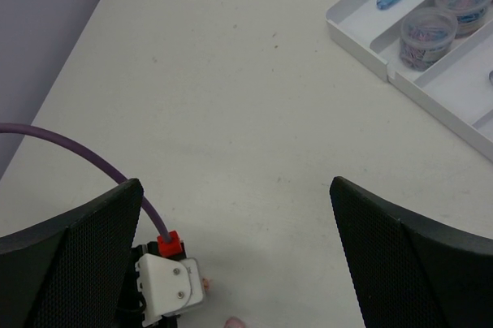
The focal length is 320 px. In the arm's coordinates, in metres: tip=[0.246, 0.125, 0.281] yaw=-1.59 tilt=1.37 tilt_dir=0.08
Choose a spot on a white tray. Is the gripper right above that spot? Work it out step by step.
White tray: pixel (454, 90)
Where the gripper would land: (336, 249)
Gap right in the picture ≈ 0.165 m
Gap up in the picture ≈ 0.174 m
Picture right, in the arm's axes = (cos(yaw), sin(yaw)) = (cos(-1.59), sin(-1.59)) = (-0.019, -1.000)
Picture up, in the arm's axes = (-sin(yaw), cos(yaw)) = (1.000, -0.019)
Move = gap right * picture right + gap up * picture up = 0.165 * (-0.019, -1.000) + 0.174 * (1.000, -0.019) = (0.171, -0.168) m
Target = tip + move = (0.246, 0.125) + (0.171, -0.168) = (0.417, -0.043) m
Distance to move = sqrt(0.171^2 + (-0.168)^2) = 0.240 m
Lined up (within 0.02 m)? 0.240 >= 0.02, so no
